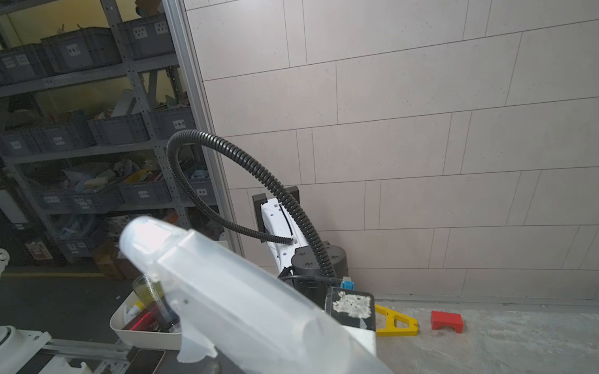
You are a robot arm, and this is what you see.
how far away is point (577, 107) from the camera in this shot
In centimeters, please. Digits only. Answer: 55.0
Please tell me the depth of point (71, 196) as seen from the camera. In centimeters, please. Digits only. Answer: 216.1
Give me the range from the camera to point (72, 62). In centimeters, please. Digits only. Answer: 176.6
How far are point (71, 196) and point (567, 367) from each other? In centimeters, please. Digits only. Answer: 297.1
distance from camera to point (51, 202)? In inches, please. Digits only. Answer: 88.3
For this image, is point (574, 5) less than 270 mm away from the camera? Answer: No
